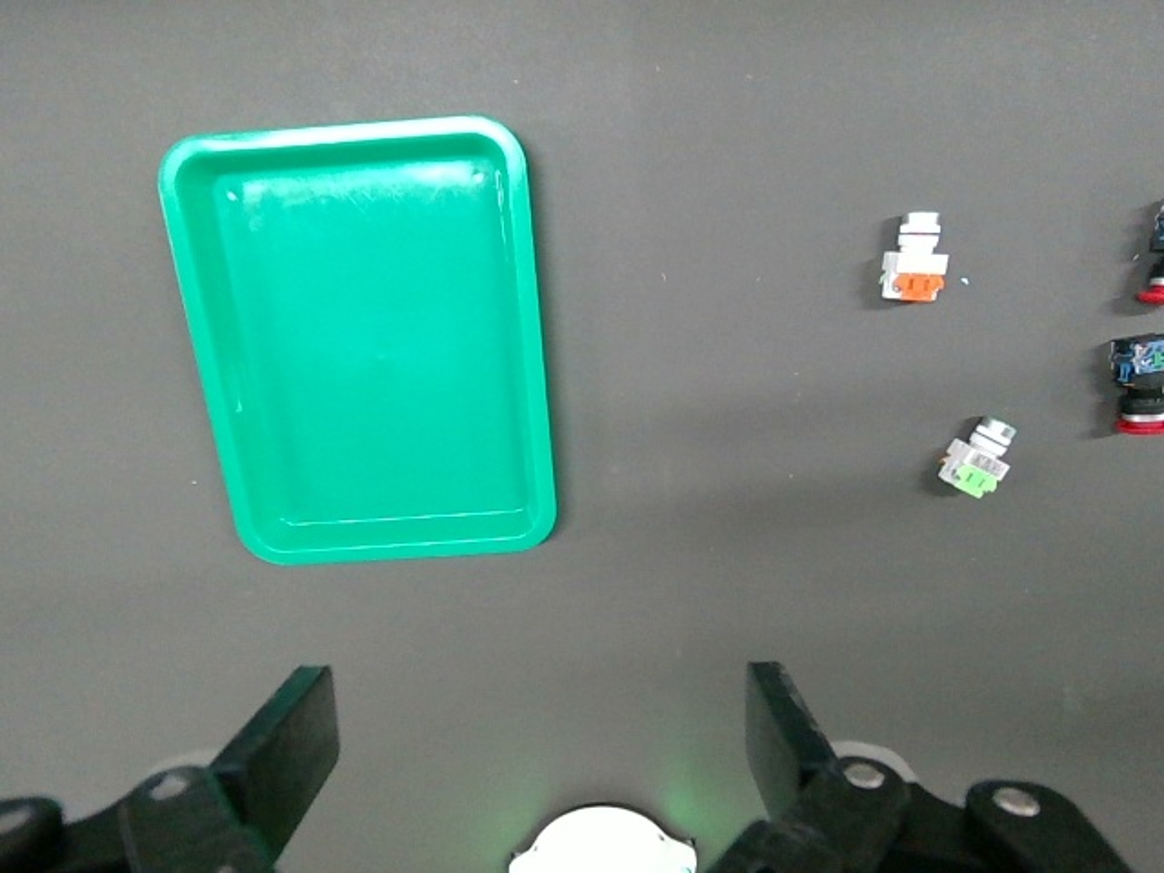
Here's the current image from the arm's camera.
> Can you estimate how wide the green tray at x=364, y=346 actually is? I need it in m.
0.266 metres.
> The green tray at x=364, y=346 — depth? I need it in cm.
55.9 centimetres.
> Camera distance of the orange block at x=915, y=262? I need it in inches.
20.2 inches.
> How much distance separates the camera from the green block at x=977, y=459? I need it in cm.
56.5 centimetres.
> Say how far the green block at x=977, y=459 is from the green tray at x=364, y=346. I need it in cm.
50.0 centimetres.
